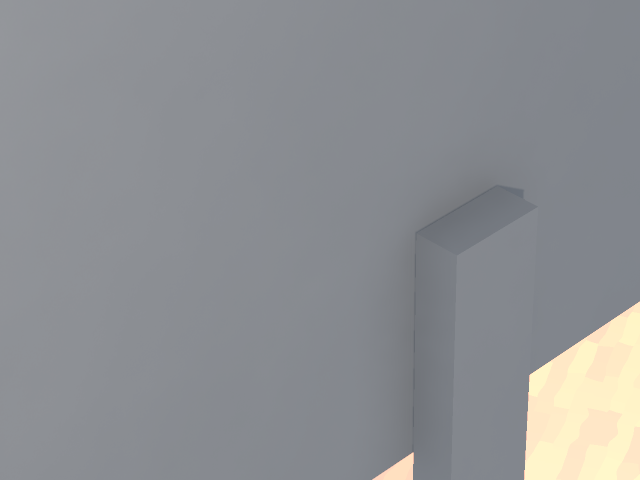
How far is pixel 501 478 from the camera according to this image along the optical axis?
1.09 m

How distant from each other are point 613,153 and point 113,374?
322mm

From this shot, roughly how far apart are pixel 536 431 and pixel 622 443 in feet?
0.17

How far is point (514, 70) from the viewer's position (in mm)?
998

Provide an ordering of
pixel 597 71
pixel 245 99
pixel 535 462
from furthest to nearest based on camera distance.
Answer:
pixel 535 462 → pixel 597 71 → pixel 245 99

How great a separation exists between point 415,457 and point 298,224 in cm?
18.5

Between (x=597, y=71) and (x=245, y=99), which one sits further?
(x=597, y=71)

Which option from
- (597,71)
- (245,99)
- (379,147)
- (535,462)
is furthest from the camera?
(535,462)

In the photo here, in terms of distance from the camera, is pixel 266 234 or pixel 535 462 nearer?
pixel 266 234

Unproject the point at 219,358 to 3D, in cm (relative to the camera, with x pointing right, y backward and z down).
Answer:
(-4.3, -92.9, 5.0)

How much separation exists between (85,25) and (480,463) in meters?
0.37

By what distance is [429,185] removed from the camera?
0.99 meters

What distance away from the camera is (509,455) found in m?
1.08

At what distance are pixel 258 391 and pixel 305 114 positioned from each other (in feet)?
0.43

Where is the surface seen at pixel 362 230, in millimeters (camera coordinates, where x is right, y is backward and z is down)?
(19, -965, -4)

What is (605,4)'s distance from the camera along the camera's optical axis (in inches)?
40.52

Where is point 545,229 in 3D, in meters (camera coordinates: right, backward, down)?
(0.110, -1.072, -0.005)

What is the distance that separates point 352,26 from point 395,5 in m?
0.03

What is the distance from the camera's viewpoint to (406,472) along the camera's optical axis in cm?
128.4

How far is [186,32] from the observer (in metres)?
0.83

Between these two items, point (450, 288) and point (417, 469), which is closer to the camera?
point (450, 288)

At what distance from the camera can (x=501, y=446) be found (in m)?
1.07

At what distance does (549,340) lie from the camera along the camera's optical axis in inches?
44.00
